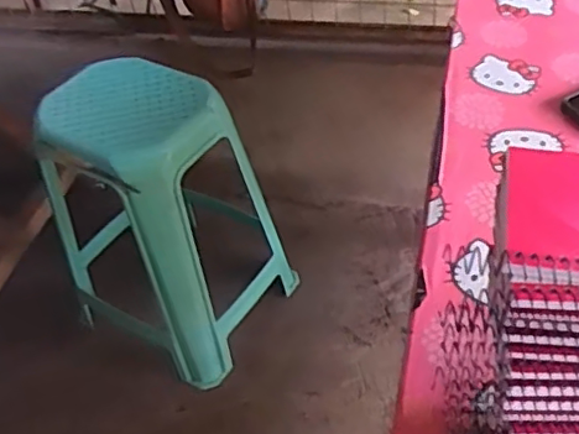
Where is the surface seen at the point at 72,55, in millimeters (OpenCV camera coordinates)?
(-561, -422, 1851)

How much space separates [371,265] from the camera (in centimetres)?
177.0

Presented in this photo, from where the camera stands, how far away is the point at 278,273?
1660 millimetres

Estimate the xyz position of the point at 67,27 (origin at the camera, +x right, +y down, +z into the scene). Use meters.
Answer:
(-0.559, -0.479, 1.801)

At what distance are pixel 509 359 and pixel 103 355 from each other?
57.59 inches

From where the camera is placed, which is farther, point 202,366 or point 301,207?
point 301,207

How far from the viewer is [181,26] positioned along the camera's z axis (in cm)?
169.7

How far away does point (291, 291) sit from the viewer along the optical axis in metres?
1.736

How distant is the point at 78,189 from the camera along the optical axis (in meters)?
1.966

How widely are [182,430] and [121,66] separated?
78.6 cm

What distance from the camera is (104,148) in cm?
125.8

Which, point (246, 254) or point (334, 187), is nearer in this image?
point (246, 254)

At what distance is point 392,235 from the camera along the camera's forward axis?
1.847 meters

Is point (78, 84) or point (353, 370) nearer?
point (78, 84)

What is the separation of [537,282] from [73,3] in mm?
1697

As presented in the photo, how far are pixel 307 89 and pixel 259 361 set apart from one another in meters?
0.645

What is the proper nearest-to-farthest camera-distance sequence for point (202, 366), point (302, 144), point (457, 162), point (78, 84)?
point (457, 162) < point (78, 84) < point (202, 366) < point (302, 144)

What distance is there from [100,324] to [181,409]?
30.5cm

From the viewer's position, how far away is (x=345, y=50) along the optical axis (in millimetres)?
1599

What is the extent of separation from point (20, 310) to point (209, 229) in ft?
1.615

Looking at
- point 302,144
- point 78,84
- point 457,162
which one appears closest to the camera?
point 457,162

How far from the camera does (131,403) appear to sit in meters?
1.616

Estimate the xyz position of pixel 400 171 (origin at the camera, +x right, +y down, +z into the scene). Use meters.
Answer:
(0.293, -0.121, 1.824)
